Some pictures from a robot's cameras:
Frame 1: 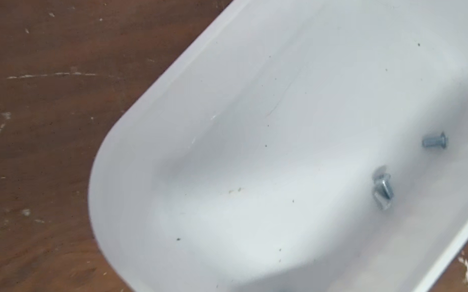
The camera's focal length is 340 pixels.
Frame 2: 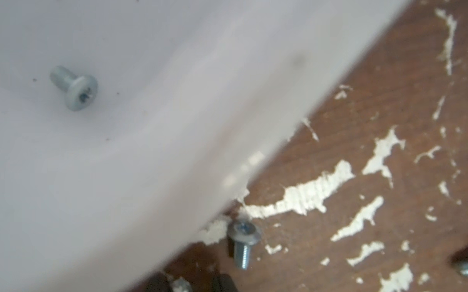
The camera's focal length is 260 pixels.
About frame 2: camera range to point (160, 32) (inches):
3.0
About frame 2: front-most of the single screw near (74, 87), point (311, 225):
single screw near (74, 87)
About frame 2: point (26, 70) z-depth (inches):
2.7
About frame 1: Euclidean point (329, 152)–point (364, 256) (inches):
2.7
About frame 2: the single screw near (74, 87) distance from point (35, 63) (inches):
0.6
